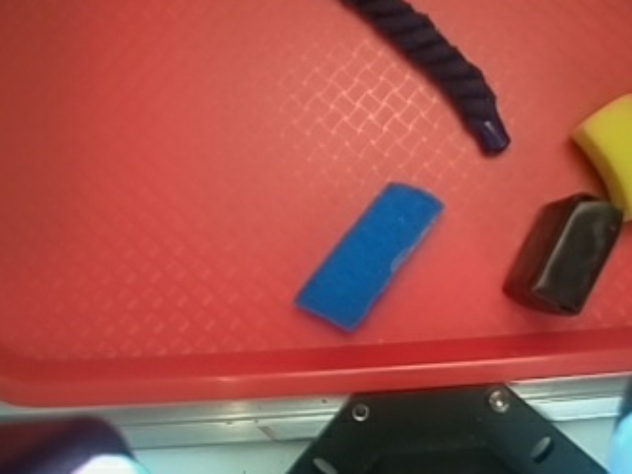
From where this photo was taken, how far away is the black box at <562, 256>? A rough figure will do.

It's about 24 cm away.

what is distance between the point at <528, 183> and the black box at <562, 256>
A rough figure will do.

Somewhere around 6 cm.

How far is the point at <471, 88> from the point at <6, 14>? A rough figure will do.

That's roughly 22 cm.

Let me know the depth of the point at <130, 250>. A rough figure will do.

30 cm from the camera.

How far is the point at <528, 183> from where the picture was taken? A rough figure will do.

Roughly 28 cm.

In this picture, how far from the camera is the point at <6, 14>? A rough figure will do.

It's about 31 cm away.

